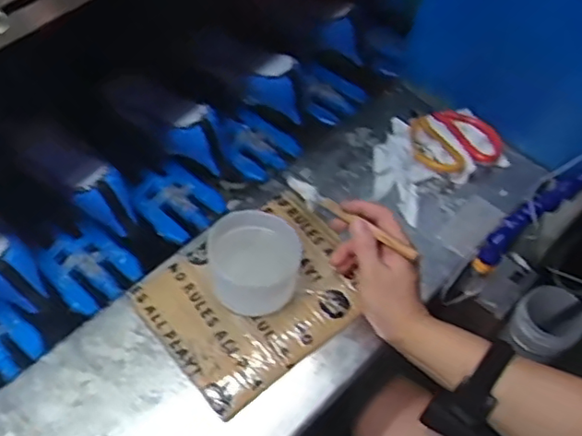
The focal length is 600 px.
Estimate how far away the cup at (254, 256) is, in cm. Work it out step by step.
Edge pixels: (254, 210), (254, 316)
Real span ≈ 11.3 cm
Span in pixels = 316 - 210 = 106 px
Distance = focal length * real span / span in pixels = 600 * 11.3 / 106 = 64.0 cm
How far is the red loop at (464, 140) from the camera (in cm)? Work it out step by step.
Edge pixels: (443, 110), (493, 164)
Real span ≈ 9.6 cm
Span in pixels = sqrt((493 - 443)^2 + (164 - 110)^2) = 74 px
Distance = focal length * real span / span in pixels = 600 * 9.6 / 74 = 77.8 cm
